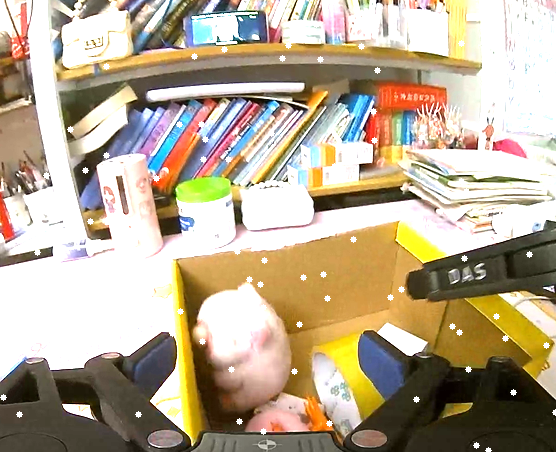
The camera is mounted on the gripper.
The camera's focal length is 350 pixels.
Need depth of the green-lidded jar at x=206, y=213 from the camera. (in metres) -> 0.533 m
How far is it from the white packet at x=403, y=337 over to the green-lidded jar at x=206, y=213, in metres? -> 0.344 m
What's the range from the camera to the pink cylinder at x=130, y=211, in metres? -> 0.504 m
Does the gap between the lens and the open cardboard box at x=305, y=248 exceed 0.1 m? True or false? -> True
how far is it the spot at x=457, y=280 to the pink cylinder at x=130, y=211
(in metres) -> 0.474 m
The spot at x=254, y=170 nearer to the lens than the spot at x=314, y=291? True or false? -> False
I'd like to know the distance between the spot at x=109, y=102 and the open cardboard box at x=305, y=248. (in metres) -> 0.478 m
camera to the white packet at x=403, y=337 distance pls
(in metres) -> 0.318 m
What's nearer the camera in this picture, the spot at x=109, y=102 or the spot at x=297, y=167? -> The spot at x=109, y=102
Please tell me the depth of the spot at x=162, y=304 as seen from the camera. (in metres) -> 0.432 m
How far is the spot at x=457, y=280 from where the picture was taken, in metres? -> 0.152 m
